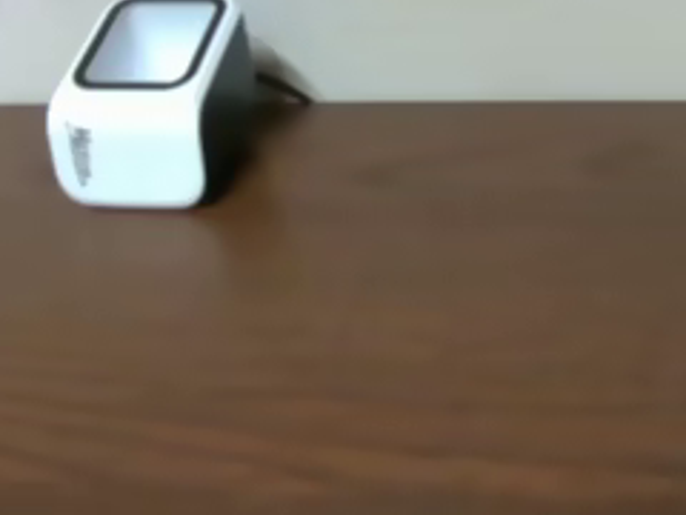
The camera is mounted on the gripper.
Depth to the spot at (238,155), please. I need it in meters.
0.567 m
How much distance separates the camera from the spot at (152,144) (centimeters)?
49.9 cm
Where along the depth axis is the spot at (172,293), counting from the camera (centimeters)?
45.3 cm
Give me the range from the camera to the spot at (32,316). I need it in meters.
0.456 m
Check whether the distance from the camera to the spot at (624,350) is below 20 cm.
No
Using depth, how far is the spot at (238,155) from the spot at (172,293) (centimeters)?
13.8 cm
